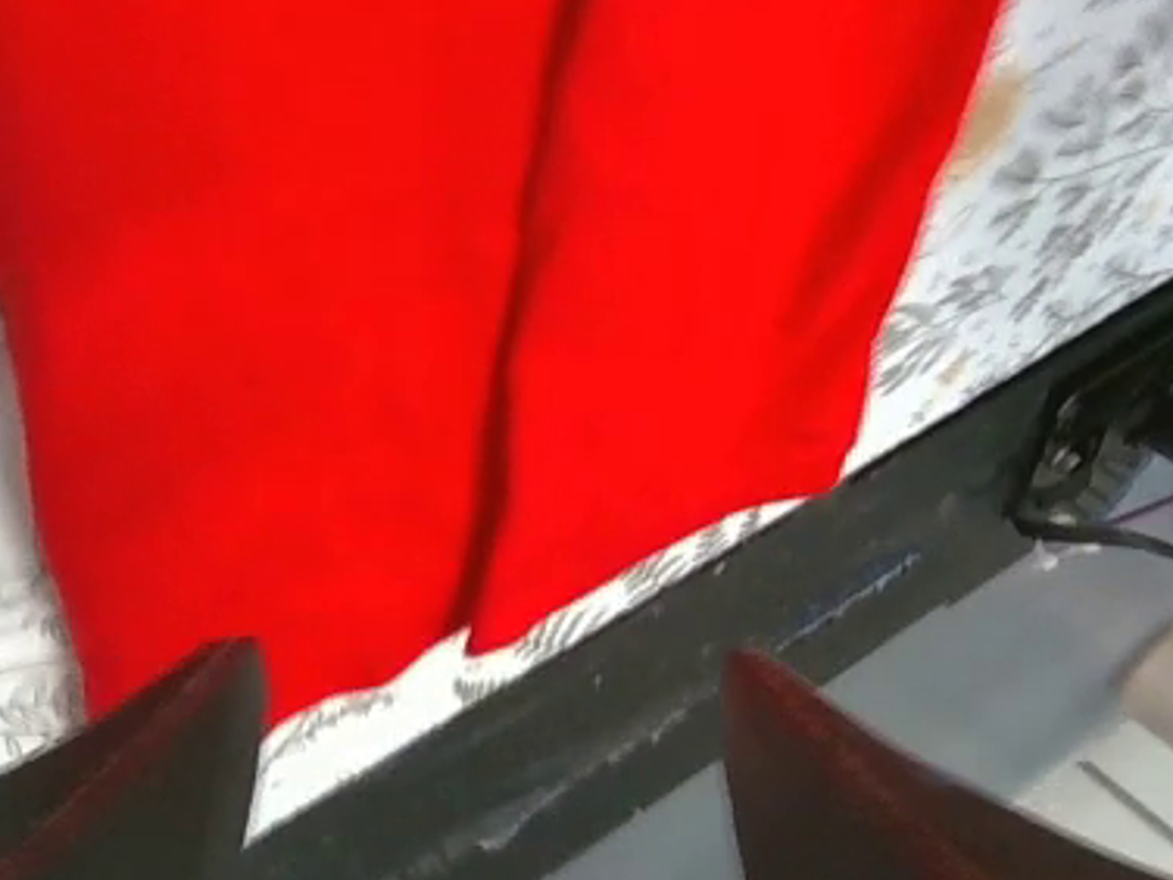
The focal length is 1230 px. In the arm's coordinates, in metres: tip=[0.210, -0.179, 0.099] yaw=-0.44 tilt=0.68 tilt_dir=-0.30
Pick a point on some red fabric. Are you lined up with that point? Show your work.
Red fabric: pixel (441, 145)
Spot straight below the gripper: (175, 354)
Error right in the picture: about 0.053 m
Error up in the picture: about 0.018 m
Picture right, in the arm's axes = (cos(yaw), sin(yaw)) = (cos(-0.44), sin(-0.44)) = (0.905, -0.426)
Picture up, in the arm's axes = (-sin(yaw), cos(yaw)) = (0.426, 0.905)
Move = error right * picture right + error up * picture up = 0.053 * (0.905, -0.426) + 0.018 * (0.426, 0.905) = (0.056, -0.006) m
Target = tip + move = (0.210, -0.179) + (0.056, -0.006) = (0.266, -0.185) m
Length of the move = sqrt(0.056^2 + (-0.006)^2) = 0.056 m
Lined up (within 0.02 m)? 0.056 >= 0.02, so no
